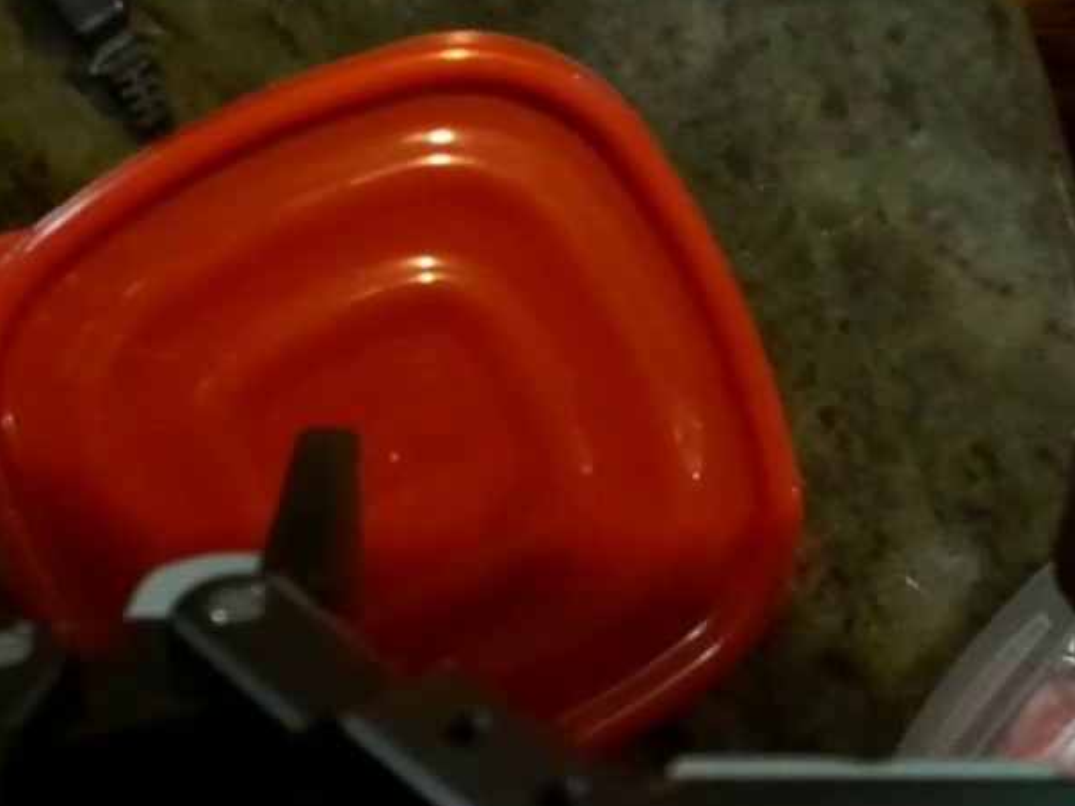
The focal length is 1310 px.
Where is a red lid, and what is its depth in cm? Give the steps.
Position in the image: (399, 260)
Endpoints: (15, 597), (736, 287)
Size in the image = sqrt((736 - 15)**2 + (597 - 287)**2) = 785 px
Physical size ~ 15.9 cm
Distance = focal length * physical size / size in the image = 1310 * 15.9 / 785 = 26.5 cm
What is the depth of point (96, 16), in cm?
23.5
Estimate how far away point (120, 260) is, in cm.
25.3
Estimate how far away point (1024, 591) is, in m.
0.296
